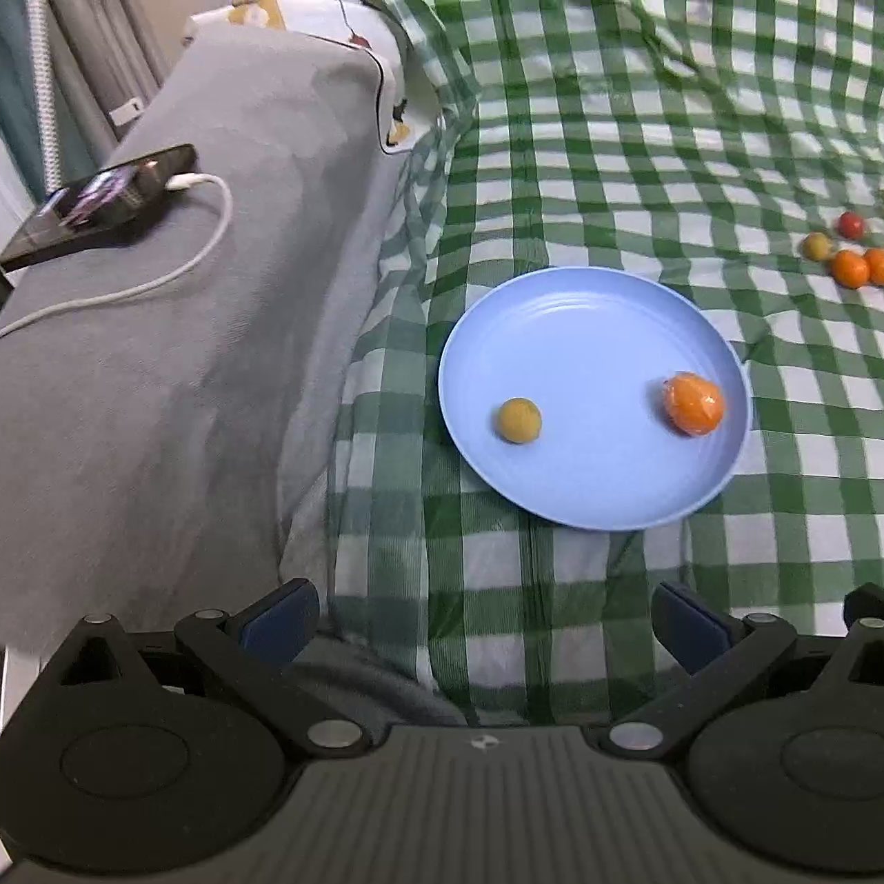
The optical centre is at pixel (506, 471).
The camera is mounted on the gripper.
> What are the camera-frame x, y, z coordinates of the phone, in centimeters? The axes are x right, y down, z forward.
(-22.1, -14.9, 20.4)
